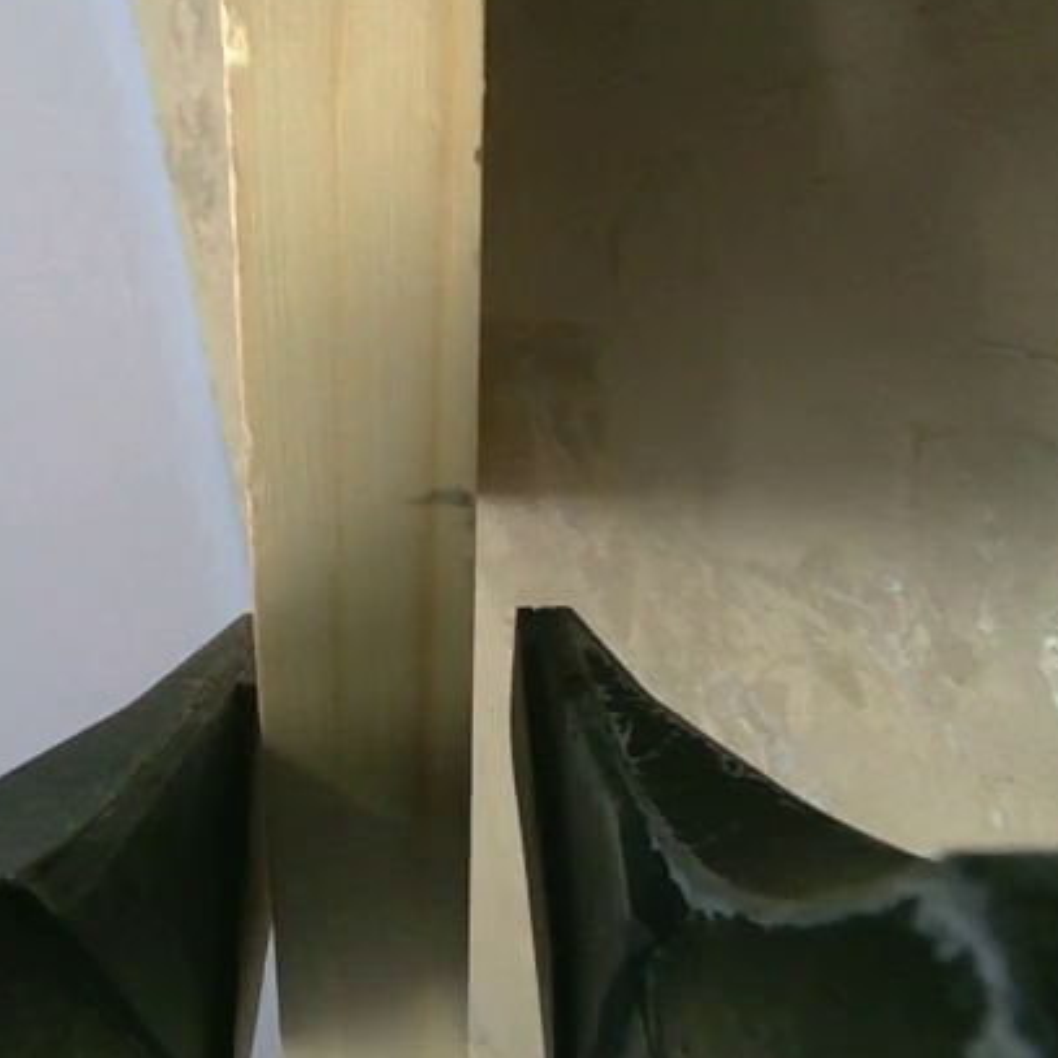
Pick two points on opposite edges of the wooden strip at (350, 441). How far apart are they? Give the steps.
True span ~ 2.2 cm
Edges: (245, 441), (474, 441)
Span in pixels = 474 - 245 = 229 px
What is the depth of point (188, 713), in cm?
10.6
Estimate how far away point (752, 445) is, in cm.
33.3
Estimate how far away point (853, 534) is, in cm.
31.2
